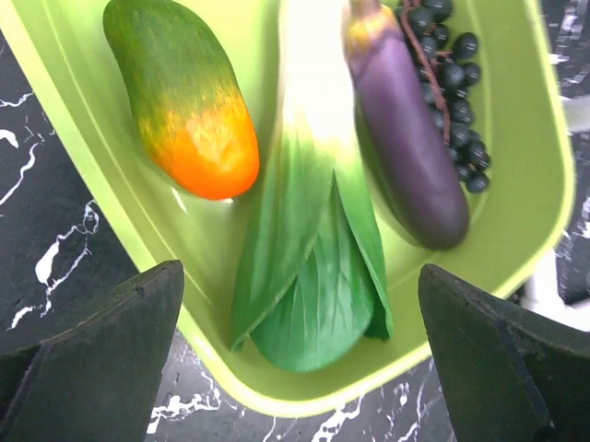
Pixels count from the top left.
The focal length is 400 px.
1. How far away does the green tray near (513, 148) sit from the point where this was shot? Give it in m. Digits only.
0.294
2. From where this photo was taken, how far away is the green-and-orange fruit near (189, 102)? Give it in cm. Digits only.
20.7
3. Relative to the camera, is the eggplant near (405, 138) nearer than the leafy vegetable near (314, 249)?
No
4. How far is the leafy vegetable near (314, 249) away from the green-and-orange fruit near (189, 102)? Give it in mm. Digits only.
101
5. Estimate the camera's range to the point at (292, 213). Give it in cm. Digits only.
21.9
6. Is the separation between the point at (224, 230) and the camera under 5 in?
No
